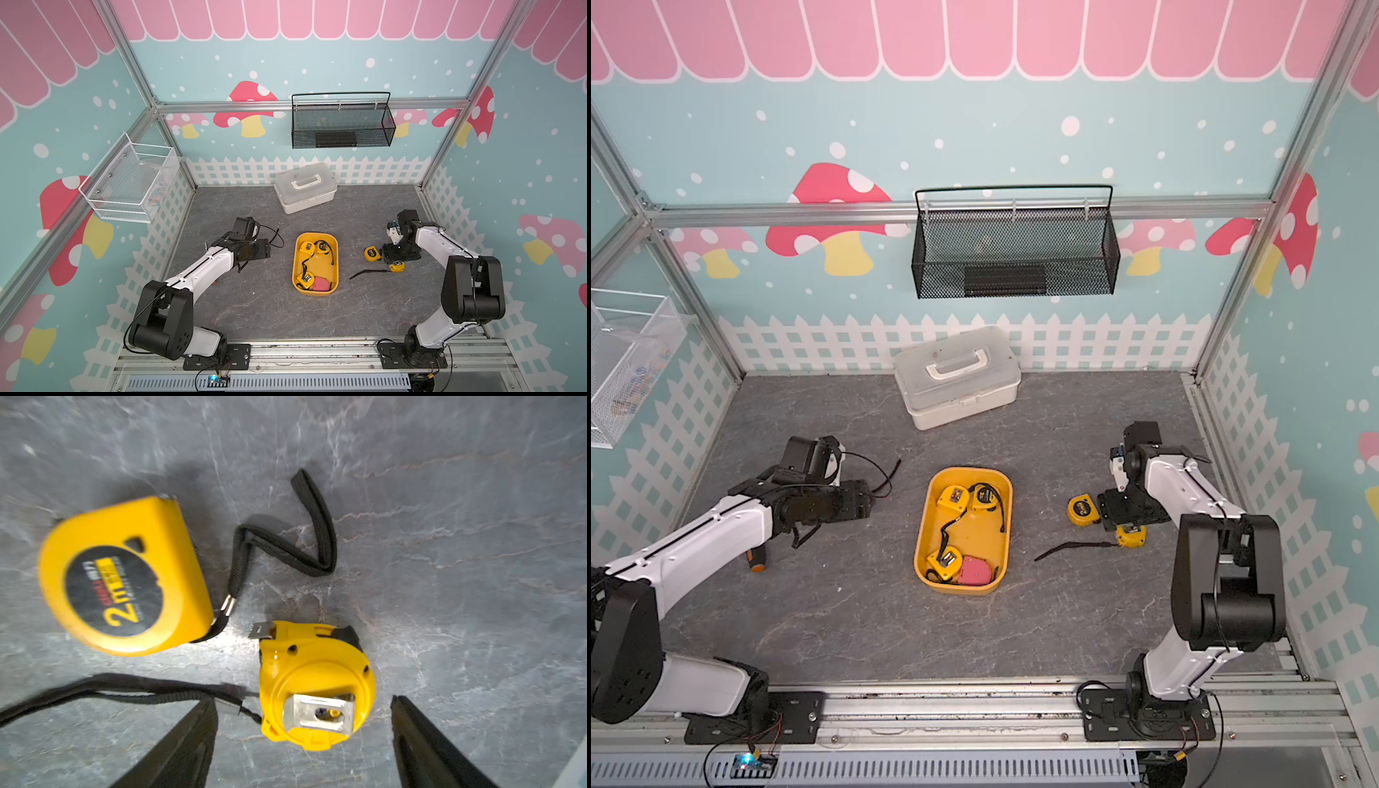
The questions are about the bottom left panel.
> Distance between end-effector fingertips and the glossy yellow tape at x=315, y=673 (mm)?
18
